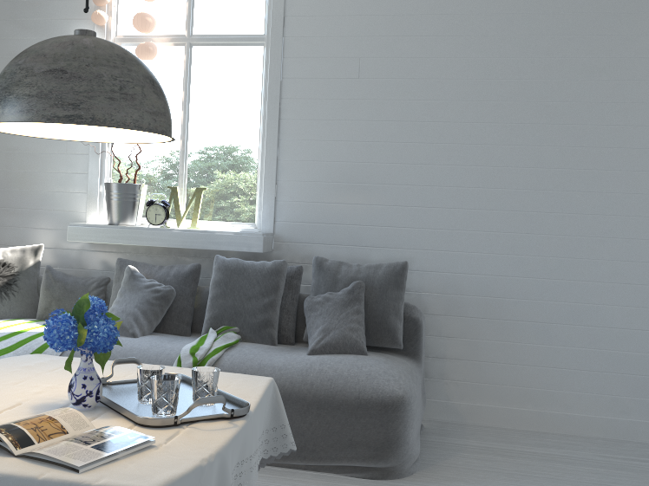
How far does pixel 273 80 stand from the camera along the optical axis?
5524mm

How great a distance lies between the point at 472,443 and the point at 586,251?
4.90 ft

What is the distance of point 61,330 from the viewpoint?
7.69ft

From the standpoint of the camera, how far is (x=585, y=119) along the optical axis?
5.18m

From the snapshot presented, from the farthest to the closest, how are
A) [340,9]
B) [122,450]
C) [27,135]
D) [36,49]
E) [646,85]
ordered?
[340,9], [646,85], [27,135], [36,49], [122,450]

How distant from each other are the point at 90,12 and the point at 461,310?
11.6 ft

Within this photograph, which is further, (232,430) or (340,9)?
(340,9)

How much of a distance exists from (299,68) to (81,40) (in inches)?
132

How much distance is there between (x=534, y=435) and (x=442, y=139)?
2054 millimetres

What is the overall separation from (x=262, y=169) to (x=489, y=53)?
69.8 inches

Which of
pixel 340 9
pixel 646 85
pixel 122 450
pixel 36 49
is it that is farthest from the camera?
pixel 340 9

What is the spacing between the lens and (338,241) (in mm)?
5487

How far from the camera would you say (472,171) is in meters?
5.32

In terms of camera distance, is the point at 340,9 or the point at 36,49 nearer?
the point at 36,49

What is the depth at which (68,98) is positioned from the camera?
214 centimetres

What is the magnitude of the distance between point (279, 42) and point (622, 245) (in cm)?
272

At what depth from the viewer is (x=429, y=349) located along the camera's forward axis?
5397 mm

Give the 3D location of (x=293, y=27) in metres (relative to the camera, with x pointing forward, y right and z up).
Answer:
(5.50, -0.22, 1.55)

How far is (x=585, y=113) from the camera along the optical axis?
17.0 feet

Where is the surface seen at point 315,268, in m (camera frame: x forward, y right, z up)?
(5.10, -0.06, -0.17)

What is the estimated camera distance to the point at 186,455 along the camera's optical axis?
2036 millimetres

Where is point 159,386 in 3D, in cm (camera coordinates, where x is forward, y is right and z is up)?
(233, -50, -44)

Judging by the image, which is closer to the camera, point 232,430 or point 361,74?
point 232,430
